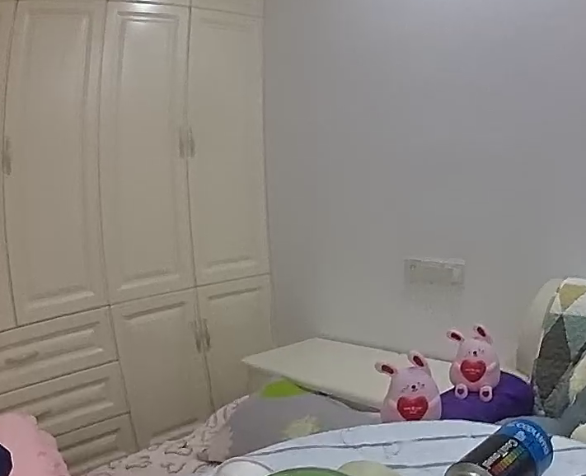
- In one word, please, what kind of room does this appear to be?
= Bedroom
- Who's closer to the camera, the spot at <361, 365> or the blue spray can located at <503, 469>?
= blue spray can located at <503, 469>
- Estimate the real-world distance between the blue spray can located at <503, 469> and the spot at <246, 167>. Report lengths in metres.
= 2.12
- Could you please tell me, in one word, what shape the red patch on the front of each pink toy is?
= Heart
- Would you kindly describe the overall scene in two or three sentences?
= Cream panelled cupboards with drawers stand on the left, beside a plain pale wall with a white fixture on it. Two pink animal figures with long ears sit near a low pale tabletop, with a purple item beneath one of them. In the foreground there is a pale striped surface with a blue and black cylindrical container lying on it, and a patterned fabric hangs at the right.
